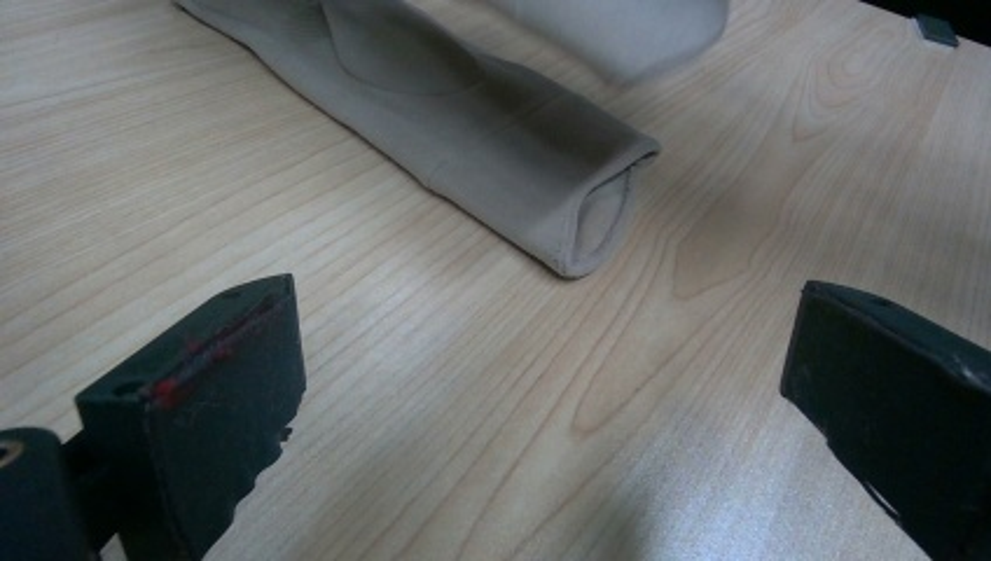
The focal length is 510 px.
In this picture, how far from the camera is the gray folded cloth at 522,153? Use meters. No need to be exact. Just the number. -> 0.20
